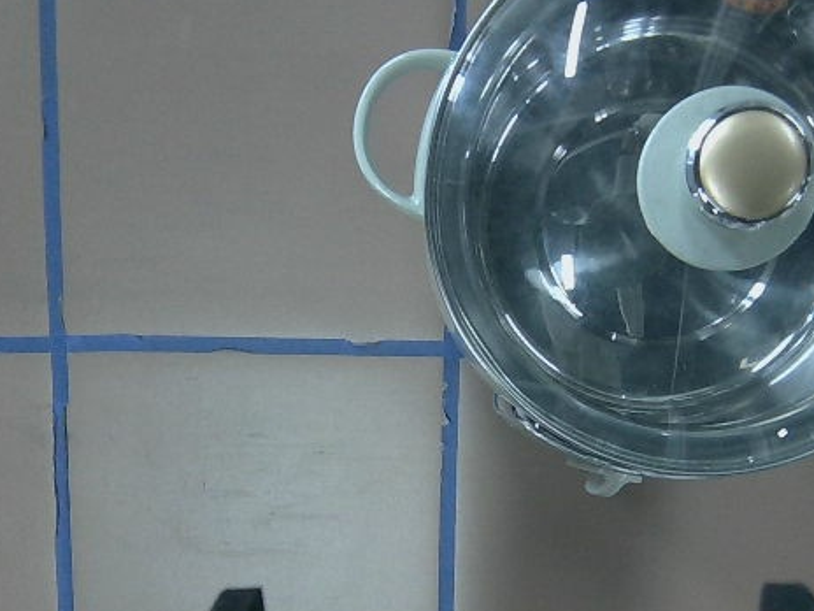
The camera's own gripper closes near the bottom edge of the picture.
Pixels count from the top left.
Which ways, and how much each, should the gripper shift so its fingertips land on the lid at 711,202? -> right by 7.6 cm, up by 8.2 cm, forward by 14.9 cm
